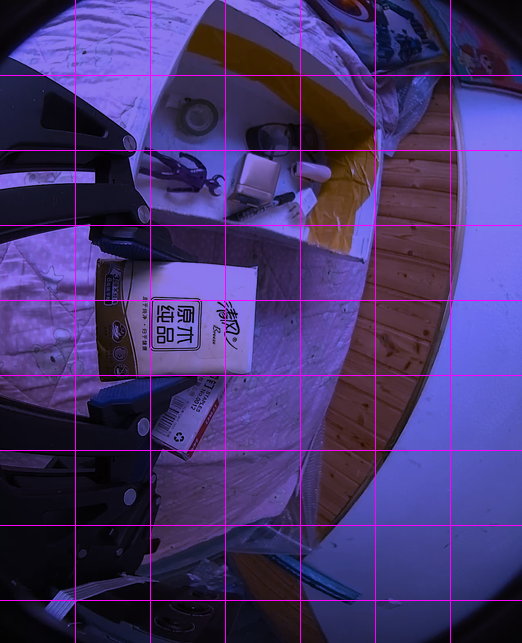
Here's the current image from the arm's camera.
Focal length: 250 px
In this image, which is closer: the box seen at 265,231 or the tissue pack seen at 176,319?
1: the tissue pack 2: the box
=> 1
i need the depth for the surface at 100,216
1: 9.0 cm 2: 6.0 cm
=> 2
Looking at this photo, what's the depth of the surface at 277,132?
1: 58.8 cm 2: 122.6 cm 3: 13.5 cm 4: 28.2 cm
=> 4
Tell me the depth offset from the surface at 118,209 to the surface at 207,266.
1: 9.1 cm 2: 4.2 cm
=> 2
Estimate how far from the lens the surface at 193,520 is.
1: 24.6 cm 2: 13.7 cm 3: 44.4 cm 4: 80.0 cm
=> 3
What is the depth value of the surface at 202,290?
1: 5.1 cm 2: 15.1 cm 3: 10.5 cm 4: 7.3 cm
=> 3
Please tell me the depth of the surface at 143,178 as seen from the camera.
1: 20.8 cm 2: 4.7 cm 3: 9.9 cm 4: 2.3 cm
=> 1
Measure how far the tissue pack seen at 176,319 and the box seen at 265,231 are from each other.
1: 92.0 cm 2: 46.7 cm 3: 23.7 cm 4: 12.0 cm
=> 4
